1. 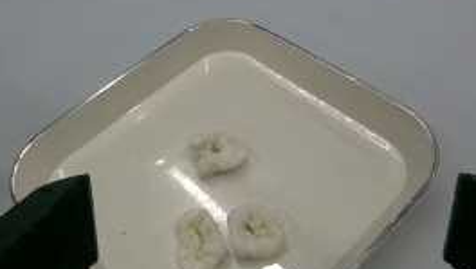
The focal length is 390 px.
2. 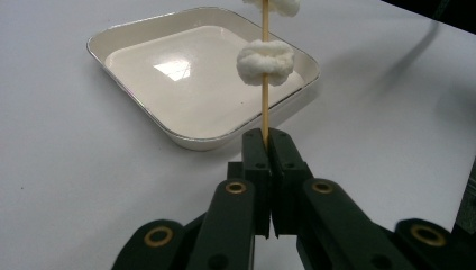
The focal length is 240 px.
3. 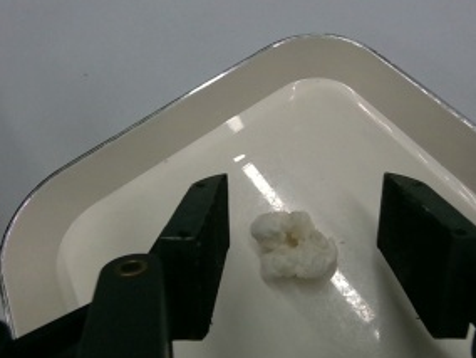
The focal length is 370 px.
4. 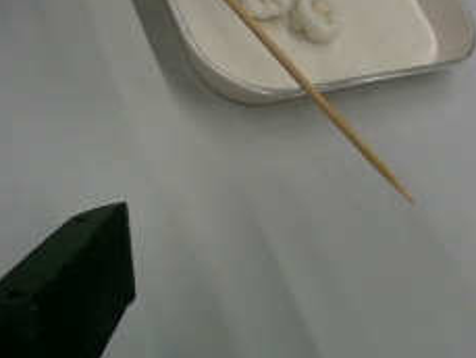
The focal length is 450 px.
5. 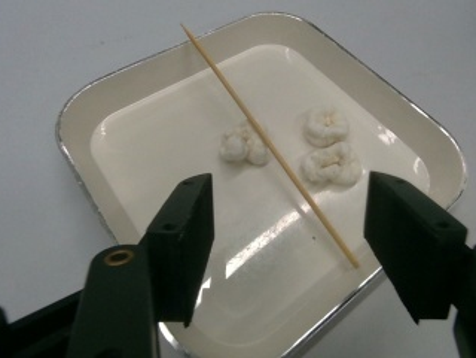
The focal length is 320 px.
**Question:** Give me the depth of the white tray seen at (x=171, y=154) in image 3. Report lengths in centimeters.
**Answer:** The white tray seen at (x=171, y=154) in image 3 lies at roughly 15.1 centimeters from the camera.

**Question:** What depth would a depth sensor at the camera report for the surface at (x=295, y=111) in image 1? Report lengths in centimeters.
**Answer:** The range from the camera to the surface at (x=295, y=111) in image 1 is 20.0 centimeters.

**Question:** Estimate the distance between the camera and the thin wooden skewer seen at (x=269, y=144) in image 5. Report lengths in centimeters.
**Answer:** The distance from the camera to the thin wooden skewer seen at (x=269, y=144) in image 5 is 15.9 centimeters.

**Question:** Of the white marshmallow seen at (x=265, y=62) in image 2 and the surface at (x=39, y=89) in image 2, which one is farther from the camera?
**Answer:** Of the surface at (x=39, y=89) in image 2 and the white marshmallow seen at (x=265, y=62) in image 2, the more remote from the camera is the surface at (x=39, y=89) in image 2.

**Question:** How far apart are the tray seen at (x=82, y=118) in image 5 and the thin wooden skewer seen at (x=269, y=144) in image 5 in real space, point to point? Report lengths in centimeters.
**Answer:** Measured point to point, the tray seen at (x=82, y=118) in image 5 and the thin wooden skewer seen at (x=269, y=144) in image 5 are 9.3 centimeters apart.

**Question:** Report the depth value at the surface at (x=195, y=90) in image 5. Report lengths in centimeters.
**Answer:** The range from the camera to the surface at (x=195, y=90) in image 5 is 18.5 centimeters.

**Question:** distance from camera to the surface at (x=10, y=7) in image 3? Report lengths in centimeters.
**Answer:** The depth of the surface at (x=10, y=7) in image 3 is 24.5 centimeters.

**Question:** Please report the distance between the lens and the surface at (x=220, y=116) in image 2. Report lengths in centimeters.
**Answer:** The surface at (x=220, y=116) in image 2 appears at a camera distance of 17.7 centimeters.

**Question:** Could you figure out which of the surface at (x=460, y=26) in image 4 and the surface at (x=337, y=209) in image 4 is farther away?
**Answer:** From the camera's viewpoint, the farther of the surface at (x=460, y=26) in image 4 and the surface at (x=337, y=209) in image 4 is the surface at (x=460, y=26) in image 4.

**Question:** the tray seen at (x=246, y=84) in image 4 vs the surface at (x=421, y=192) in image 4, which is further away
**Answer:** Of the tray seen at (x=246, y=84) in image 4 and the surface at (x=421, y=192) in image 4, the one with the larger depth is the surface at (x=421, y=192) in image 4.

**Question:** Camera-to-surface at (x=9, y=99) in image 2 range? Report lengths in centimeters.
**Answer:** The photo places the surface at (x=9, y=99) in image 2 at a depth of 16.3 centimeters.

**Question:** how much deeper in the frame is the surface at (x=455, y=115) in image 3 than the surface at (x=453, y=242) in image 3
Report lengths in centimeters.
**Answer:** With the surface at (x=453, y=242) in image 3 set to zero depth, the surface at (x=455, y=115) in image 3 sits at 4.7 centimeters.

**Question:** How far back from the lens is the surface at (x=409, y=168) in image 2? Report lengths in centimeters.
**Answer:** The distance from the camera to the surface at (x=409, y=168) in image 2 is 17.2 centimeters.

